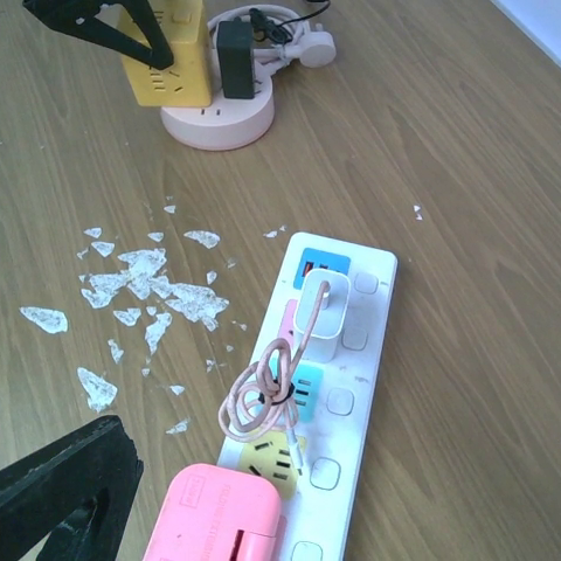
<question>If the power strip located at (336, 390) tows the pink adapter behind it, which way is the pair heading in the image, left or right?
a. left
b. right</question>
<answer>b. right</answer>
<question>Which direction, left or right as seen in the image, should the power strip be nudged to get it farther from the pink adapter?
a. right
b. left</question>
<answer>a. right</answer>
